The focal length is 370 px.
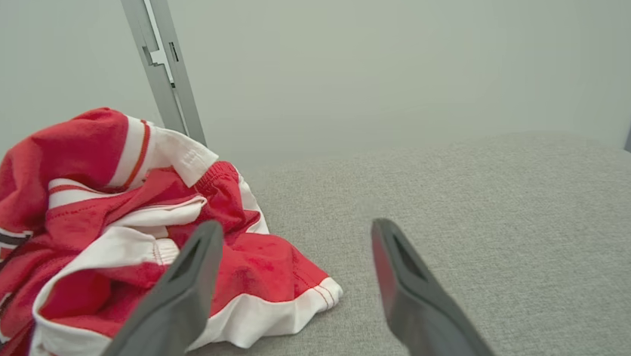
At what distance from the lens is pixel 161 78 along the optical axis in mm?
706

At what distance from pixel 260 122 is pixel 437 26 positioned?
373 mm

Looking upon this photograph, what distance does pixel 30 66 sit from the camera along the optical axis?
0.668 m

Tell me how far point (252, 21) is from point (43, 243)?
591 mm

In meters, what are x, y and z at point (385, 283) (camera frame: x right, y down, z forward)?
(0.017, 0.026, 0.092)

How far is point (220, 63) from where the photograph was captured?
70.3 cm

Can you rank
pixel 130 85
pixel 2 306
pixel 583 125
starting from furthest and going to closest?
pixel 583 125, pixel 130 85, pixel 2 306

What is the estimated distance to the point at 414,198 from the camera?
1.147ft

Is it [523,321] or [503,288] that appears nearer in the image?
[523,321]

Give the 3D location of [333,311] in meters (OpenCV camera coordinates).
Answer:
(0.012, 0.086, 0.236)

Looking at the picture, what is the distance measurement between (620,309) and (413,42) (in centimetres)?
59.4

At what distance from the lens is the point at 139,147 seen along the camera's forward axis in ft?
0.691

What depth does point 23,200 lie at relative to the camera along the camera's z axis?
6.58 inches

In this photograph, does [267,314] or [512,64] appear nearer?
[267,314]

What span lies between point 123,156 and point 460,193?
28.3cm

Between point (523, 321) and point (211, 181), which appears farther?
point (211, 181)

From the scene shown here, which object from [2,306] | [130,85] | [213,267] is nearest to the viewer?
[213,267]

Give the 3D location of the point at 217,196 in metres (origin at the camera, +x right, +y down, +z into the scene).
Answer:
(-0.075, 0.014, 0.280)

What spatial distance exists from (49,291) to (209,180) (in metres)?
0.137

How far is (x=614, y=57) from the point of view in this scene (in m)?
0.768

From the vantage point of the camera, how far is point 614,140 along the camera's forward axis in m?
0.849

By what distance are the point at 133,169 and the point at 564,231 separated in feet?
1.010

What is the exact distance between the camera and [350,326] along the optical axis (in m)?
0.226
